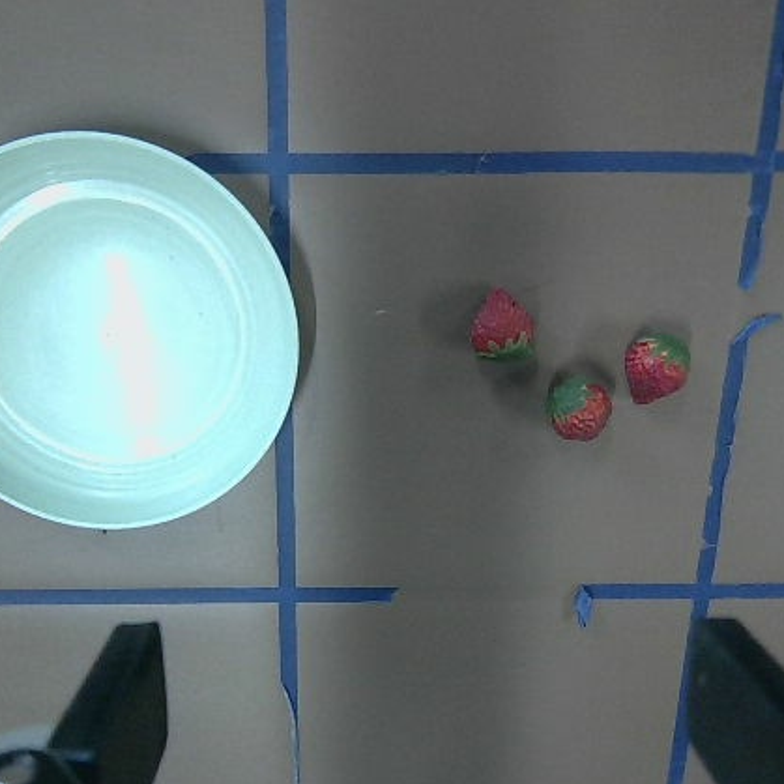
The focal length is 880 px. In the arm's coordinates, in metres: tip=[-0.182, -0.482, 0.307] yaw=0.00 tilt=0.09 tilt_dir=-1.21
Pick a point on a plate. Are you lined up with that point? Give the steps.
Plate: pixel (94, 315)
Where the gripper would land: (377, 334)
Gap right in the image ≈ -0.144 m
Gap up in the image ≈ 0.013 m
Image right, in the arm's axes = (cos(yaw), sin(yaw)) = (cos(0.00), sin(0.00)) = (1.000, 0.000)
Image up, in the arm's axes = (-sin(yaw), cos(yaw)) = (0.000, 1.000)
Move = gap right × image right + gap up × image up = -0.144 × (1.000, 0.000) + 0.013 × (0.000, 1.000) = (-0.144, 0.013) m
Target = tip + move = (-0.182, -0.482) + (-0.144, 0.013) = (-0.326, -0.469) m
Distance to move = √((-0.144)² + 0.013²) = 0.145 m
Lined up (within 0.02 m)? 0.145 ≥ 0.02, so no
